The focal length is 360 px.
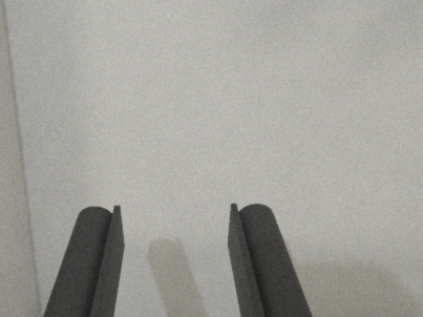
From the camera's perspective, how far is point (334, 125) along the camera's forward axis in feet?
0.488

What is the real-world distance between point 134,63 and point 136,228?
0.073m

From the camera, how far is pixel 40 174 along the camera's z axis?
0.516ft

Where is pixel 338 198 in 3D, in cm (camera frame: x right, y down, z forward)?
(5.2, 1.7, 15.5)

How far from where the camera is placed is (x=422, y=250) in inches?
6.23

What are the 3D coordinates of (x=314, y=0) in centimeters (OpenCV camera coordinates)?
(3.8, -6.0, 14.0)

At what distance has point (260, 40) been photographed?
0.143m

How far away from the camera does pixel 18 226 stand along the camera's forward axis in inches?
6.07

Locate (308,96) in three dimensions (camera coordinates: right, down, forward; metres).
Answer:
(0.038, -0.024, 0.147)

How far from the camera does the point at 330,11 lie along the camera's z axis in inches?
5.52

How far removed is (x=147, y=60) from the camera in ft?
0.478

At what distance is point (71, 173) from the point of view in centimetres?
15.7

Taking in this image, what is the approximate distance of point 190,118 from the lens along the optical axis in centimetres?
15.0
